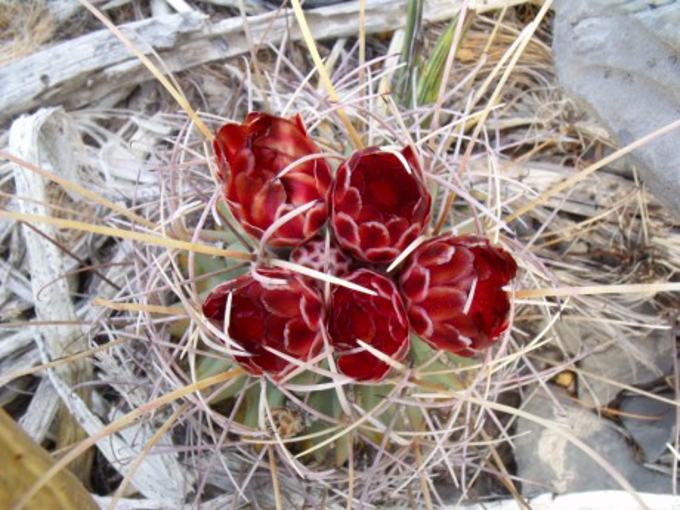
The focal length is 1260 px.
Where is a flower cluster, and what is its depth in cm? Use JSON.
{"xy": [357, 255], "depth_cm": 25.8}
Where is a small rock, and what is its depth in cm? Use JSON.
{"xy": [568, 459], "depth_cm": 35.7}
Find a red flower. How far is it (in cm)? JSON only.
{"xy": [262, 181], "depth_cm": 25.0}
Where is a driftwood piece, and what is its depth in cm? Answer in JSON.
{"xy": [51, 269], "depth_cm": 34.3}
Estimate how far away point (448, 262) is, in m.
0.245
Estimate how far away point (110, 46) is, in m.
0.369
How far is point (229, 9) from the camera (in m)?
0.392
